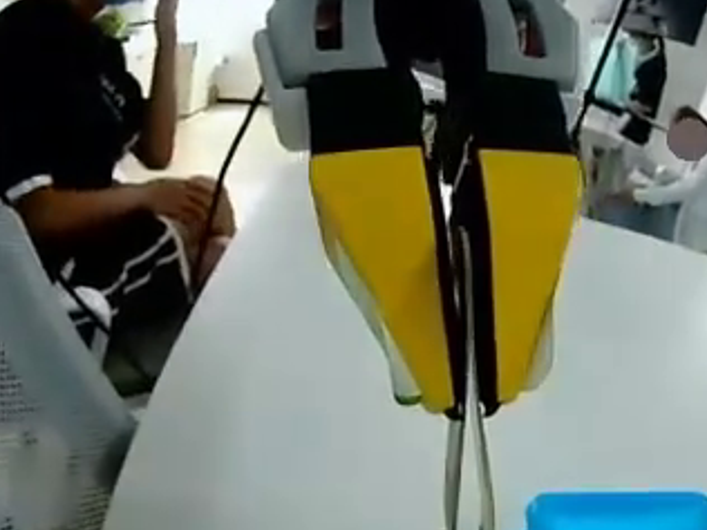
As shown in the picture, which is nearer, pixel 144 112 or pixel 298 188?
pixel 298 188

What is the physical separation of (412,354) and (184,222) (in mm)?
833

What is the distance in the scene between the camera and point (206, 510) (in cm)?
22.2

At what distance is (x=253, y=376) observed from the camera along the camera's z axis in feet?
1.042

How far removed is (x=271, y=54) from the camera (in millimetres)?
97

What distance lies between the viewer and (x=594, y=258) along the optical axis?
58.2cm

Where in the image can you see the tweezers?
(455,477)

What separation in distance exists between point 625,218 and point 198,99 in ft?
11.325

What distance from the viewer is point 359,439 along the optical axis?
0.913 feet

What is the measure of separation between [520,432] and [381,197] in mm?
271

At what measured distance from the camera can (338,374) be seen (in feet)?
1.081

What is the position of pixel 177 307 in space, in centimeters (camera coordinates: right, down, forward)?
(-33.0, 6.5, 84.1)

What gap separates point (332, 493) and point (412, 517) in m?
0.047

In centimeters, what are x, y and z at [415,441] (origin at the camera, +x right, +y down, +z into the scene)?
(3.6, 11.0, 28.1)

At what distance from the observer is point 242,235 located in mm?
495

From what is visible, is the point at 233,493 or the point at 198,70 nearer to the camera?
the point at 233,493

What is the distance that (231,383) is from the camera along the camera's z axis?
0.309 meters

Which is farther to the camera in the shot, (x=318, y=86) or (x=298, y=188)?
(x=298, y=188)
